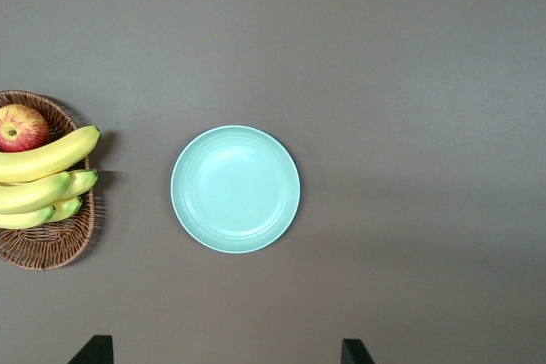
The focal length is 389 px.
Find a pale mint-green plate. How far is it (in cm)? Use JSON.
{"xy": [235, 189], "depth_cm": 61.8}
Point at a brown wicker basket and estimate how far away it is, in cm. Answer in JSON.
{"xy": [34, 245], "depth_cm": 63.8}
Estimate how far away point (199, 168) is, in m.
0.61
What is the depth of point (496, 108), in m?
0.58
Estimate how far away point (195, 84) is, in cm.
58.9
